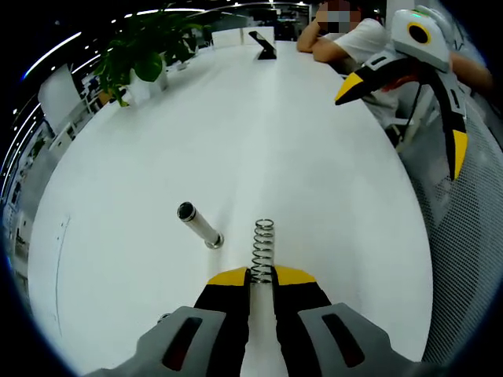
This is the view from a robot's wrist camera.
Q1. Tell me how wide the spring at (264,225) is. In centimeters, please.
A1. 1.6 centimeters

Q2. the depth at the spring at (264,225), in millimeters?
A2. 145 millimeters

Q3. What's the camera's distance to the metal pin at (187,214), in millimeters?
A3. 91 millimeters

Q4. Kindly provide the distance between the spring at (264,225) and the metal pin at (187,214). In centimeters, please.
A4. 7.3 centimeters

